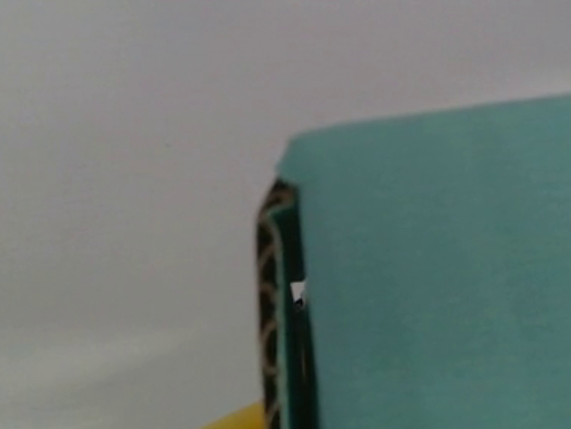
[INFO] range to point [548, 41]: 318 millimeters
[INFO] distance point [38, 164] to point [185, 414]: 94 millimeters
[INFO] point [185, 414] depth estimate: 191 millimeters
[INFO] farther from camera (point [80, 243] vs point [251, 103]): Point [251, 103]
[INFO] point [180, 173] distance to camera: 215 millimeters
